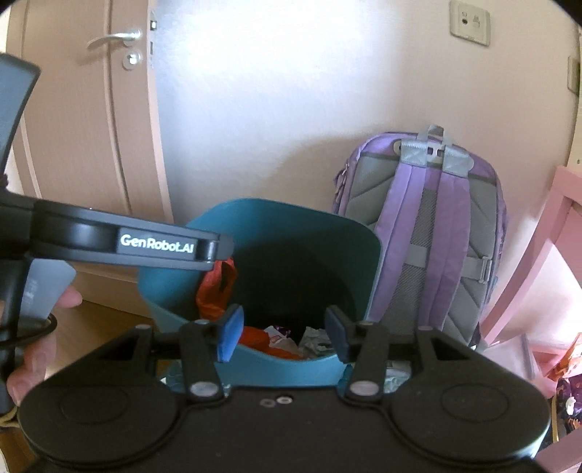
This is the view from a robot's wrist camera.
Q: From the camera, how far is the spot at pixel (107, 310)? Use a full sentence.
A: The range from the camera to the spot at pixel (107, 310) is 97.7 centimeters.
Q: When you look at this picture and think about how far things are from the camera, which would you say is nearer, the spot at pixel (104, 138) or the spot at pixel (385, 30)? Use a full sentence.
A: In the comparison between the spot at pixel (104, 138) and the spot at pixel (385, 30), the closer to the camera is the spot at pixel (385, 30).
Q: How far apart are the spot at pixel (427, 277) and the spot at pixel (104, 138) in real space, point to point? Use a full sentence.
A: Taking depth into account, the spot at pixel (427, 277) and the spot at pixel (104, 138) are 81.0 centimeters apart.
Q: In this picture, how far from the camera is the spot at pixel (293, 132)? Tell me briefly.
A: The depth of the spot at pixel (293, 132) is 54.8 centimeters.
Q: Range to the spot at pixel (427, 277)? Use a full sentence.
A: From the lens, the spot at pixel (427, 277) is about 40.1 centimeters away.
